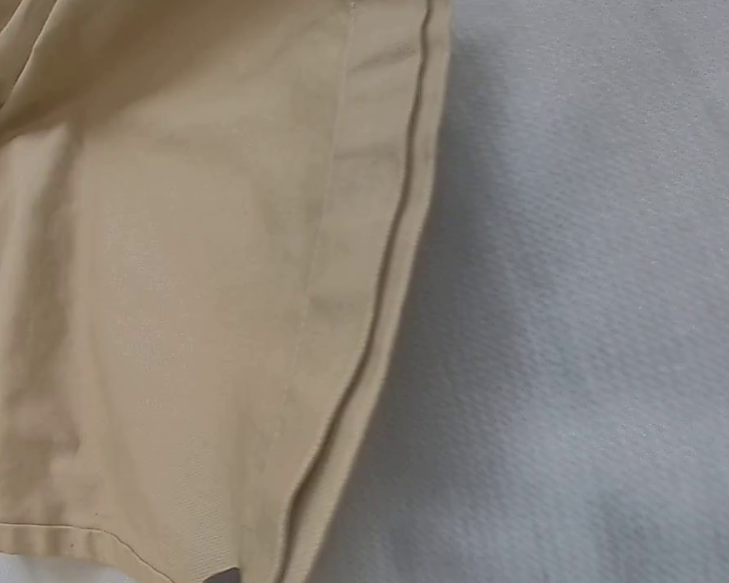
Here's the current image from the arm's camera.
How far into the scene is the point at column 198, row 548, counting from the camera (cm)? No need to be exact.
10 centimetres
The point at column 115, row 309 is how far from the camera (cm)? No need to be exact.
13 centimetres
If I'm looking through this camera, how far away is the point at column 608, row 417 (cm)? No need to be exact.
8 centimetres
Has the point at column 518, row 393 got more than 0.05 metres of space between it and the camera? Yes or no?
Yes
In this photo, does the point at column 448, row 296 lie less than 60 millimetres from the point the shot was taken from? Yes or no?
No
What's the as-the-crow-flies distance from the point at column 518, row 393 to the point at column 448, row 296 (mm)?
25 millimetres
